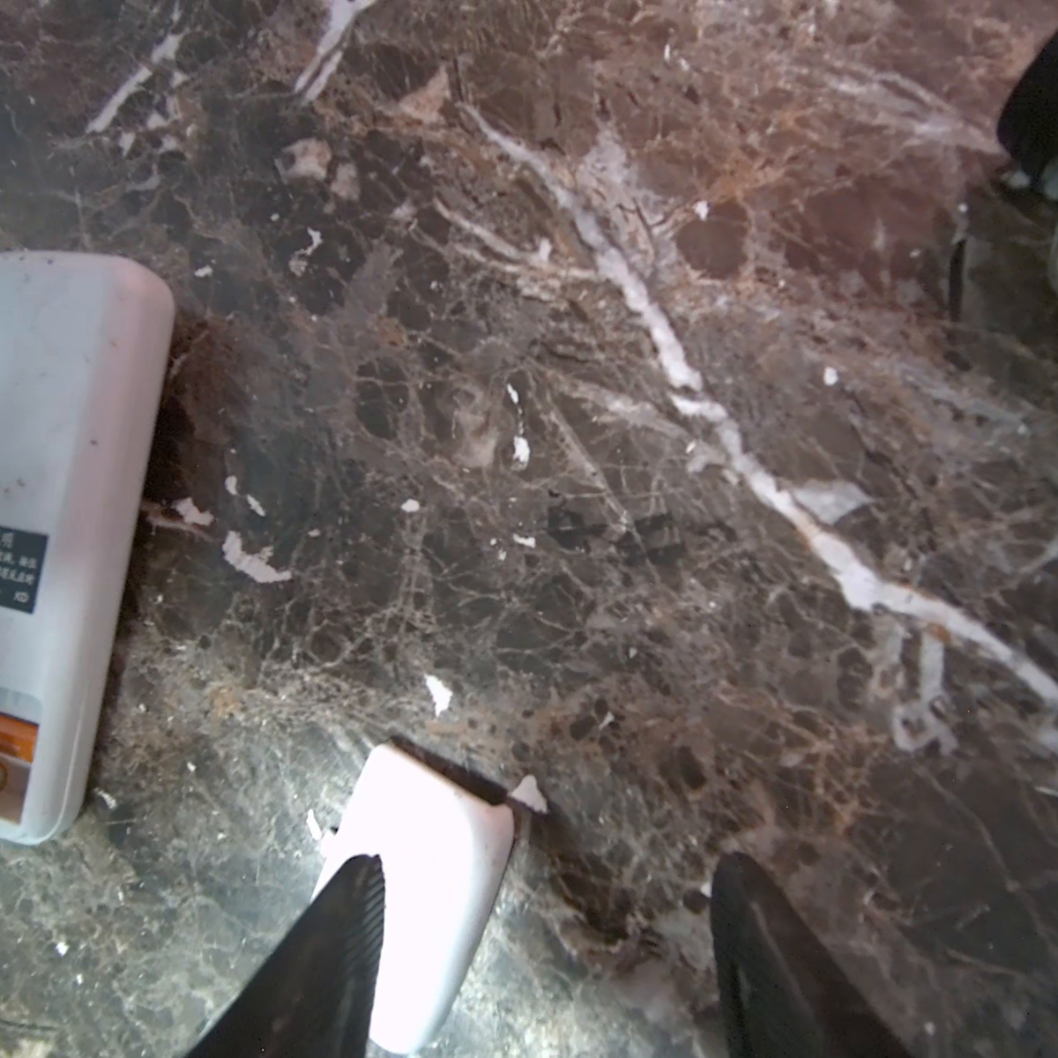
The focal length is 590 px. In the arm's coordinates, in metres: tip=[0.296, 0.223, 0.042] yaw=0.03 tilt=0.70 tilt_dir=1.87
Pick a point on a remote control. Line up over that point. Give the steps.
Remote control: pixel (40, 478)
Going straight down, the gripper lands at: (567, 841)
Offset right in the picture ≈ -0.125 m
Offset up in the picture ≈ 0.076 m
Picture right, in the arm's axes = (cos(yaw), sin(yaw)) = (cos(0.03), sin(0.03)) = (1.000, 0.030)
Picture up, in the arm's axes = (-sin(yaw), cos(yaw)) = (-0.030, 1.000)
Move = offset right · picture right + offset up · picture up = -0.125 · (1.000, 0.030) + 0.076 · (-0.030, 1.000) = (-0.127, 0.072) m
Target = tip + move = (0.296, 0.223) + (-0.127, 0.072) = (0.169, 0.295) m
Length of the move = √((-0.127)² + 0.072²) = 0.146 m
Lined up to begin with (within 0.02 m)? 0.146 ≥ 0.02, so no
